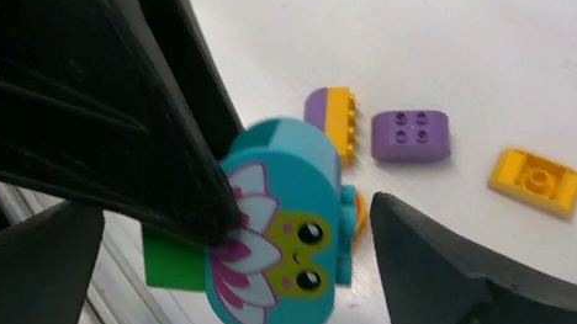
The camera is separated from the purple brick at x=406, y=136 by 38.2 cm.
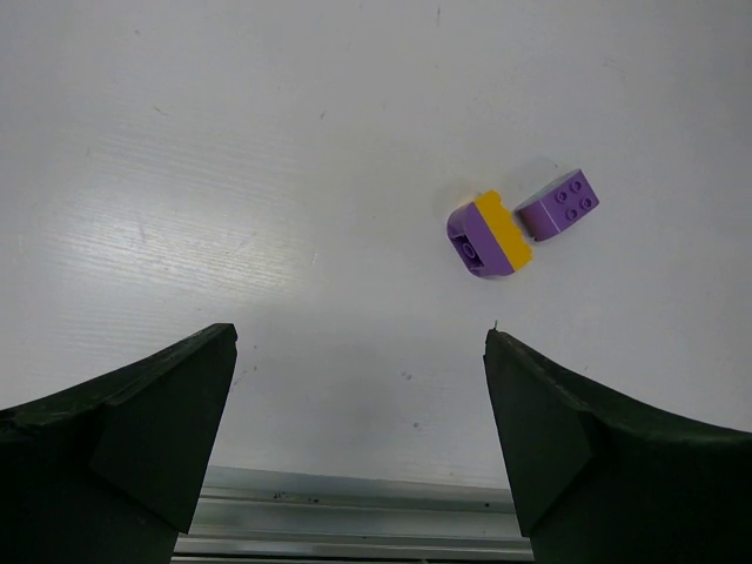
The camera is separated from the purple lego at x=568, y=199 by 35.8 cm.
